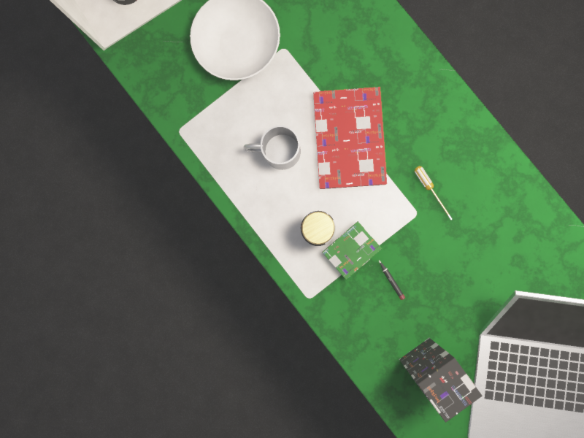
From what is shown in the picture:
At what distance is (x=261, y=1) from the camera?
1104mm

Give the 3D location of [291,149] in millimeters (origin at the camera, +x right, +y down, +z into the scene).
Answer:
(-1, -140, 1129)

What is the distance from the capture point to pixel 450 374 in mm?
901

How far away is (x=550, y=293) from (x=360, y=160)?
452mm

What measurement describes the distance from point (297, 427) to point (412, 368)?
3.240 ft

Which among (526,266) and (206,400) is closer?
(526,266)

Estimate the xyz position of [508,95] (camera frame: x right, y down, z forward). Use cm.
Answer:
(72.7, -41.5, 189.1)

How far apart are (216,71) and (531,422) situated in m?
0.914

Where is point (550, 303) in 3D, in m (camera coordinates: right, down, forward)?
(0.430, 0.140, 0.938)

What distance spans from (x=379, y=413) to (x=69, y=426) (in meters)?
1.255

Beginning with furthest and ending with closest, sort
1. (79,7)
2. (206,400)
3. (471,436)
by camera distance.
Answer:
(206,400) → (79,7) → (471,436)

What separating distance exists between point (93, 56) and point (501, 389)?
5.443 feet

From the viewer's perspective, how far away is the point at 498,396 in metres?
1.080

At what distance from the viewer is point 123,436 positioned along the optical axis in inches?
74.26

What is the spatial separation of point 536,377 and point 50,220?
158.1cm

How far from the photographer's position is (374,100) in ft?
3.669

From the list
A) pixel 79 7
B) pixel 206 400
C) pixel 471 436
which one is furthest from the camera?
pixel 206 400

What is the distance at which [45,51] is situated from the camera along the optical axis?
1965mm

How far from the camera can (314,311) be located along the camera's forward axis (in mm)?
1116

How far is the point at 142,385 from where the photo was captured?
1.892 metres

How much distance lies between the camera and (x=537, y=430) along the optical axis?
3.528 feet

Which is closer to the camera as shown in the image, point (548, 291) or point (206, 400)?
point (548, 291)
